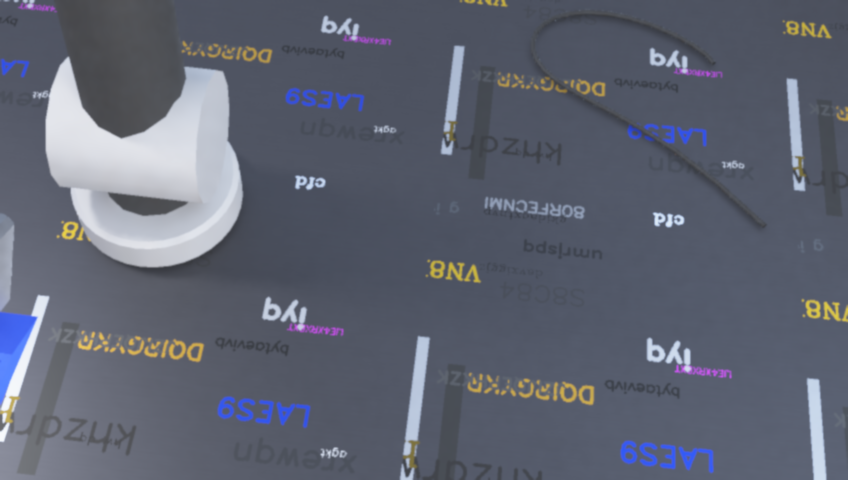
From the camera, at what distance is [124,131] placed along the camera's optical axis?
0.86 meters

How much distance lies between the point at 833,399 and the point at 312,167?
17.85 inches

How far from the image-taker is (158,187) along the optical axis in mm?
891

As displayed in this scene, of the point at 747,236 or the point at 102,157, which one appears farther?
the point at 747,236

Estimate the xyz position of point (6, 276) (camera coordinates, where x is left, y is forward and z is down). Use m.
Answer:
(0.163, 0.475, 0.014)

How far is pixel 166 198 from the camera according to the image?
91.0cm

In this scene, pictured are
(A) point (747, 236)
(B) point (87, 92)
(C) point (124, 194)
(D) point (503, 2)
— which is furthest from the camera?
(D) point (503, 2)

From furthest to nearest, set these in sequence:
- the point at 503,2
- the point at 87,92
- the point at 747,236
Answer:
1. the point at 503,2
2. the point at 747,236
3. the point at 87,92

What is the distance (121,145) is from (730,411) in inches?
19.25

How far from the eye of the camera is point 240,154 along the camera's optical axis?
1027 millimetres

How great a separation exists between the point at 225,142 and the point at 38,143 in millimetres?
181

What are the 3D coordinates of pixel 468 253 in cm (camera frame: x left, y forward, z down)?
(-3.6, 97.9, 1.1)

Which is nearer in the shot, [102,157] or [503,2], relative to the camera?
[102,157]

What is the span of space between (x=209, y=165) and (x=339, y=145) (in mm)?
151

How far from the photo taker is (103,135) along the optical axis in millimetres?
871

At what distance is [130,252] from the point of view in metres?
0.94

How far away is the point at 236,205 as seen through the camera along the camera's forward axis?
978 millimetres

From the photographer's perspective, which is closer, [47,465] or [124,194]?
[47,465]

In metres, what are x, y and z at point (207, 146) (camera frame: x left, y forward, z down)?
(0.161, 0.902, -0.069)

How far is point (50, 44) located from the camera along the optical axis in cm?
108.6

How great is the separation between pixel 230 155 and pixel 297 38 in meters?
0.17

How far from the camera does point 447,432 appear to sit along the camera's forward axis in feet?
2.94

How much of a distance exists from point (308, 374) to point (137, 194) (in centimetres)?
18.6
